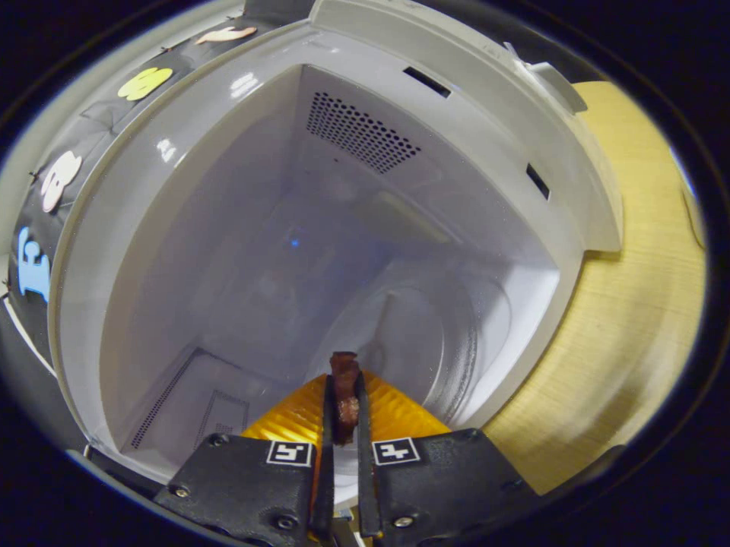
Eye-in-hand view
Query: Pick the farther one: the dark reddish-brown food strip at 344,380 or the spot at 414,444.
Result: dark reddish-brown food strip at 344,380
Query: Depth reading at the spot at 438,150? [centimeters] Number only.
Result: 9.6
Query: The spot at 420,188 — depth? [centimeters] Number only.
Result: 14.0
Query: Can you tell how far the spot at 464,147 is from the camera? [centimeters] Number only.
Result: 8.7
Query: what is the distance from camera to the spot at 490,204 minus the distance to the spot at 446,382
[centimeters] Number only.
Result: -3.7
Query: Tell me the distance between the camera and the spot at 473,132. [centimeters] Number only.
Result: 8.5
